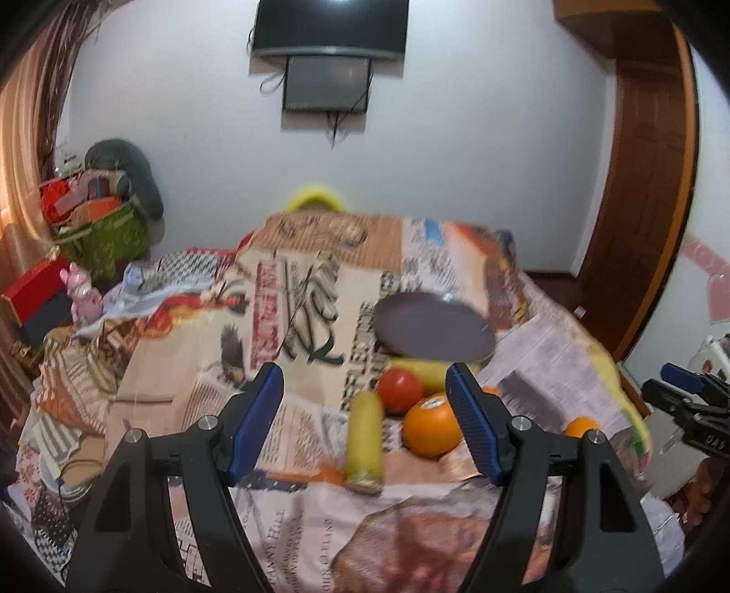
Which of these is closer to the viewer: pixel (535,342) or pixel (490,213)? Pixel (535,342)
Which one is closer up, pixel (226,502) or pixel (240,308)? Pixel (226,502)
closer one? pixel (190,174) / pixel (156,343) Pixel (156,343)
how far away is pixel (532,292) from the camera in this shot 57.1 centimetres
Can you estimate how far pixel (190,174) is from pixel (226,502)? 157.9 centimetres
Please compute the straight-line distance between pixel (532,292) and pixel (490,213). 119.5 centimetres
